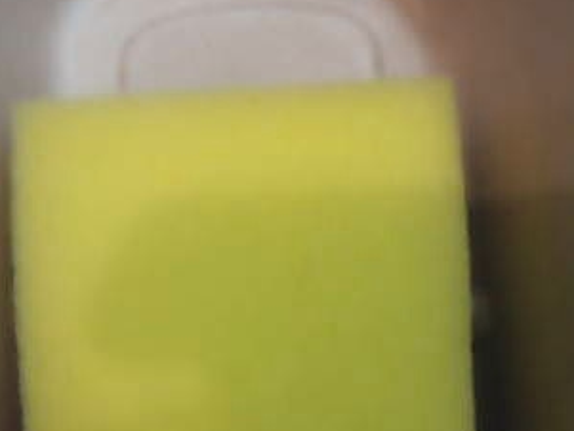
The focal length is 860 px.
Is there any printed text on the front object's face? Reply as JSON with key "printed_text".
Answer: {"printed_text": false}
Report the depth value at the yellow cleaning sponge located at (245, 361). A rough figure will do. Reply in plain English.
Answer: Depth: 12 centimetres.
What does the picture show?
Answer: A blurry close-up of a yellow, square-cornered object with a shadow across it, in front of a pale rounded object and a brownish background.
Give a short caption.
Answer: Blurry close-up of a yellow block
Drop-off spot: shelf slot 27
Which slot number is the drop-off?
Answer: Slot 27
